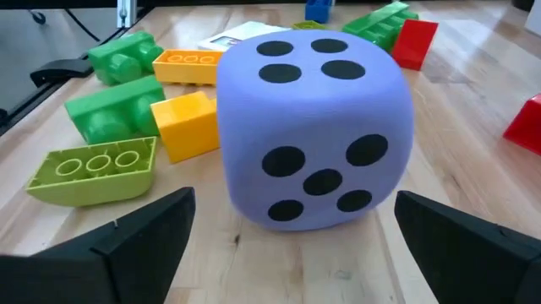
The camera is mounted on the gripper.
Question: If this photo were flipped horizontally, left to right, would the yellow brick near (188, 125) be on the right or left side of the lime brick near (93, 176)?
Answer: left

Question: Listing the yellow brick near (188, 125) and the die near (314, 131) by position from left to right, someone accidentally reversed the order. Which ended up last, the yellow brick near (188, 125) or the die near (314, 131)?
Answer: the yellow brick

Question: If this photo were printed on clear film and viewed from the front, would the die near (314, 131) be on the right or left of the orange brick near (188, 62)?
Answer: right

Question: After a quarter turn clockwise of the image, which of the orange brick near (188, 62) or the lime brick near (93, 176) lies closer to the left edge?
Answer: the lime brick

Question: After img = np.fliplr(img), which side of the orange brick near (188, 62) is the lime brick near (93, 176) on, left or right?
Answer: right

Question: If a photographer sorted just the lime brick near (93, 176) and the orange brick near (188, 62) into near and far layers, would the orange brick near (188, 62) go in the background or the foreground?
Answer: the background

